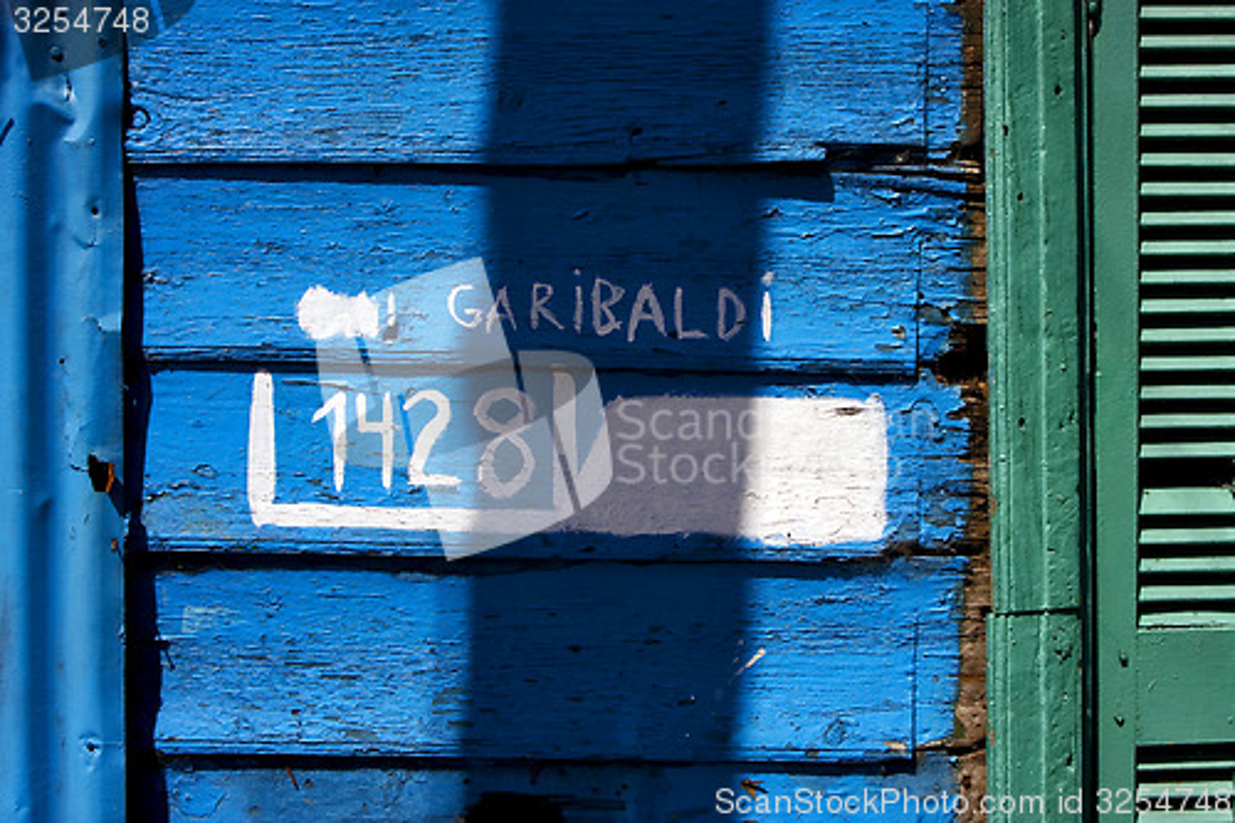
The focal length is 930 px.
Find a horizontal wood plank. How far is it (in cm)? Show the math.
Location: (566, 260)
Edges: (144, 253), (967, 275)
Size in pixels = sqrt((967 - 144)^2 + (275 - 253)^2) = 823 px
Real size: about 64.0 cm
Distance from the camera = focal length * real size / size in pixels = 930 * 64.0 / 823 = 72.3 cm
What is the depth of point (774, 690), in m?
0.726
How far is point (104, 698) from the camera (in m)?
0.710
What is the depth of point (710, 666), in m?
0.724
